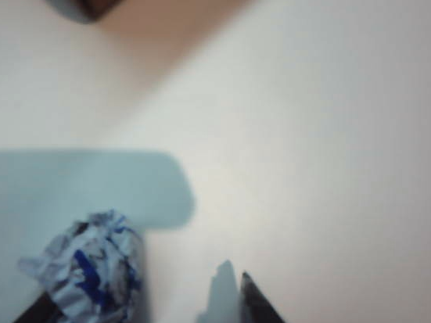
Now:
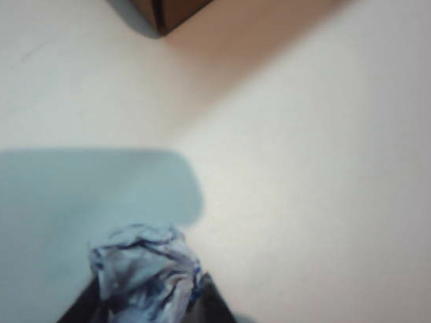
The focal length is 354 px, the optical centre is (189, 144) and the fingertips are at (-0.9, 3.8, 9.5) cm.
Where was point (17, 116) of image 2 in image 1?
out of view
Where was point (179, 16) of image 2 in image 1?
[104, 1]
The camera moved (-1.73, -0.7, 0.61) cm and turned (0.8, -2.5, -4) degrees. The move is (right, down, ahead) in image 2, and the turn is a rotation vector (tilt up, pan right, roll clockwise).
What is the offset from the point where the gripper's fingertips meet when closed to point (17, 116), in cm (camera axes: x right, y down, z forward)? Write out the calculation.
In image 1: out of view, so can't triangulate
Depth by eye ≈ 12.7 cm
Right of the camera = (x - centre x) * depth / focal length = (17 - 189) * 12.7 / 354 = -6.2 cm
Down from the camera = (y - centre y) * depth / focal length = (116 - 144) * 12.7 / 354 = -1.0 cm
Offset = (right, down, depth) - fingertips = (-6.2, -1.0, 12.7) - (-0.9, 3.8, 9.5) = (-5.3, -4.8, 3.2) cm
Between the fingers? no
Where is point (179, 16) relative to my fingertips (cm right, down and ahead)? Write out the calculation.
In image 1: (104, 1)
Lens distortion: small
Corrected for the turn = (104, 1) rotated by (-0.8, 2.5, 4) degrees = (130, 3)
Parallax in x = 130 - 179 = -49 px
Pixels from centre = 130 - 189 = -59 px
Depth = (focal length * move right - pixels from centre * move ahead) / parallax = (354 * (-1.73) - (-59) * 0.61) / (-49) = (-612.42 - (-35.99)) / (-49) = -576.43 / (-49) = 11.8 cm
Right of the camera = (x - centre x) * depth / focal length = (179 - 189) * 11.8 / 354 = -0.3 cm
Down from the camera = (y - centre y) * depth / focal length = (16 - 144) * 11.8 / 354 = -4.3 cm
Offset = (right, down, depth) - fingertips = (-0.3, -4.3, 11.8) - (-0.9, 3.8, 9.5) = (0.6, -8.1, 2.3) cm
Between the fingers? no
